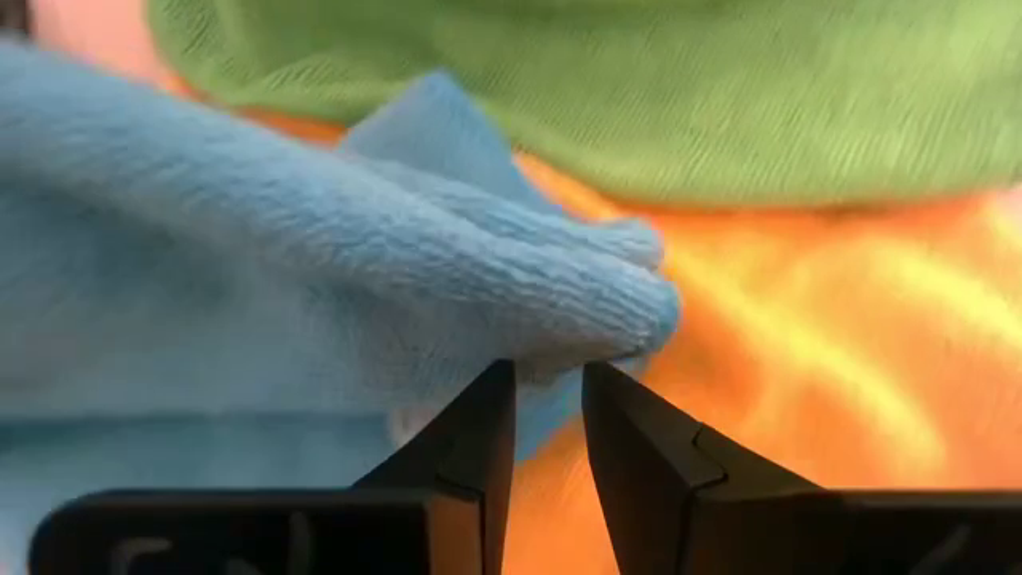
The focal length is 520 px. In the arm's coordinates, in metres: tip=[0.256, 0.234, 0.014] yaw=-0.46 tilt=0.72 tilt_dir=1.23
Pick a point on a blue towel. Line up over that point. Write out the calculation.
Blue towel: pixel (631, 321)
Where the gripper would land: (555, 381)
Offset right in the picture: about 0.015 m
Offset up in the picture: about 0.008 m
Picture right, in the arm's axes = (cos(yaw), sin(yaw)) = (cos(-0.46), sin(-0.46)) = (0.896, -0.444)
Picture up, in the arm's axes = (-sin(yaw), cos(yaw)) = (0.444, 0.896)
Move = offset right * picture right + offset up * picture up = 0.015 * (0.896, -0.444) + 0.008 * (0.444, 0.896) = (0.017, 0.001) m
Target = tip + move = (0.256, 0.234) + (0.017, 0.001) = (0.273, 0.235) m
Length of the move = sqrt(0.017^2 + 0.001^2) = 0.017 m
Lined up already (within 0.02 m)? 0.017 < 0.02, so yes
